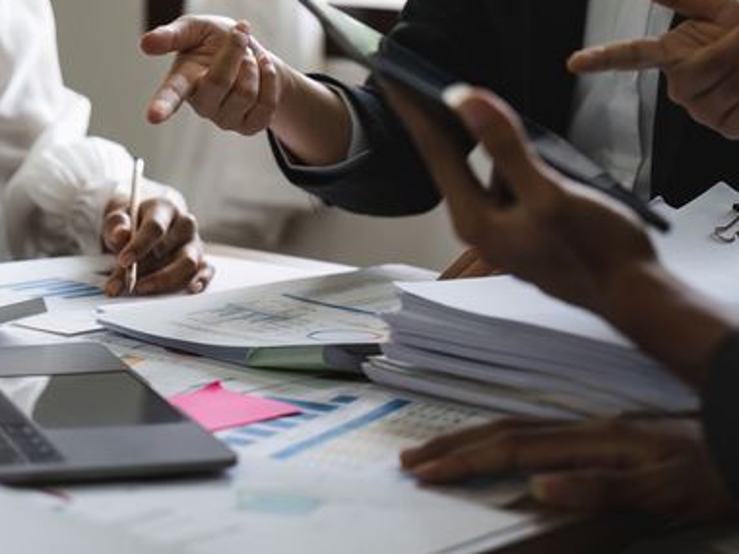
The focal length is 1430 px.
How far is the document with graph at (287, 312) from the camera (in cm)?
114.1
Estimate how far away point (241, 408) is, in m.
0.923
